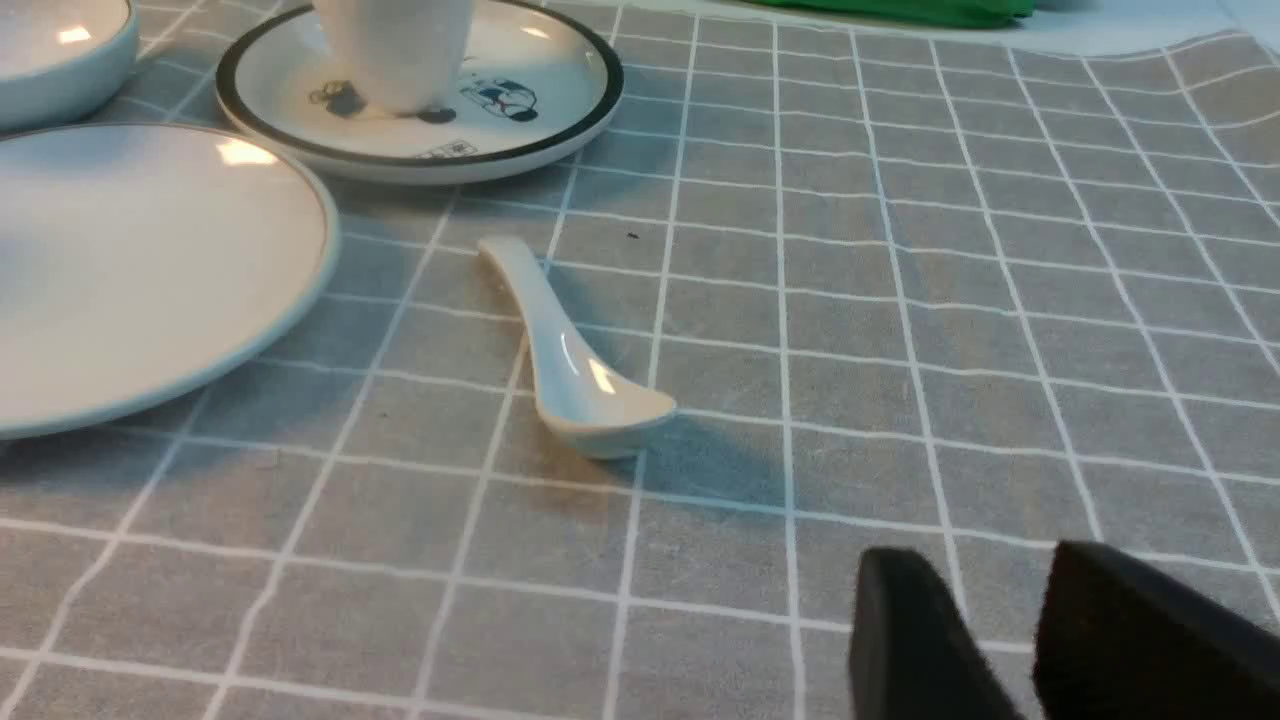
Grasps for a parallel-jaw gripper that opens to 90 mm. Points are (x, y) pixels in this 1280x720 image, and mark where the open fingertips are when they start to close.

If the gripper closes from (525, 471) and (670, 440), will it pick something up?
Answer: No

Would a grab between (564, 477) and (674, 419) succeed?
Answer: No

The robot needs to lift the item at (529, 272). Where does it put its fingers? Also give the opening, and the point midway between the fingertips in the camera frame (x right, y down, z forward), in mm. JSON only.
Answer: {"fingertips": [[490, 367], [603, 333]], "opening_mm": 45, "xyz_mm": [-40, -10, 330]}

